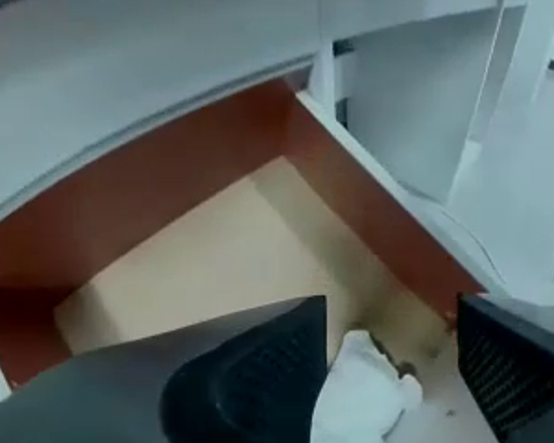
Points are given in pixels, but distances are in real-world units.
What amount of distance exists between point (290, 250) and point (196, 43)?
202mm

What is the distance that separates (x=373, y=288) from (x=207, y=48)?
0.25m

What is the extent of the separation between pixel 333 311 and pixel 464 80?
67.0 cm

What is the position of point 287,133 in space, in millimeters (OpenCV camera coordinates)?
(7, -89, 284)

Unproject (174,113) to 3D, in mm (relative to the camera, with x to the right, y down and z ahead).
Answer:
(-68, -64, 178)

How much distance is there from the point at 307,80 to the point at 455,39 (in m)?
0.57

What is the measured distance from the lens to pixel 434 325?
0.25 metres

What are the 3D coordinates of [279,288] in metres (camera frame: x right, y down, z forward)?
(0.001, 0.064, 0.279)

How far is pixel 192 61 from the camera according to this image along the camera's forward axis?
15.9 centimetres

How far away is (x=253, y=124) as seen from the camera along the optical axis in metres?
0.25

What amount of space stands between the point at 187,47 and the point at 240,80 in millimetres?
49

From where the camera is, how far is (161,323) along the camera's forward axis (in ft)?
0.85

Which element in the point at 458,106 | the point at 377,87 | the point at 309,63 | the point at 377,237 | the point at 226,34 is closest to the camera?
the point at 226,34

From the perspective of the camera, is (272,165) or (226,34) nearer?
(226,34)

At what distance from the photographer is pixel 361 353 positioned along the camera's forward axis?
25.0cm

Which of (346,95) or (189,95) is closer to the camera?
(189,95)

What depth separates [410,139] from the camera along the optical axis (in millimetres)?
832

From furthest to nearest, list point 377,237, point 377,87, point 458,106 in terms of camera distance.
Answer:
1. point 377,87
2. point 458,106
3. point 377,237

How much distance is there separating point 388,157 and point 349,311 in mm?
859

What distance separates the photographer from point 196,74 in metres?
0.17

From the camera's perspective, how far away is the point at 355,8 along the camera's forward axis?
19.2 centimetres

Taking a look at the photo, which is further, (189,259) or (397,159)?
(397,159)

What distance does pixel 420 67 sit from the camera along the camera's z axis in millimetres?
628
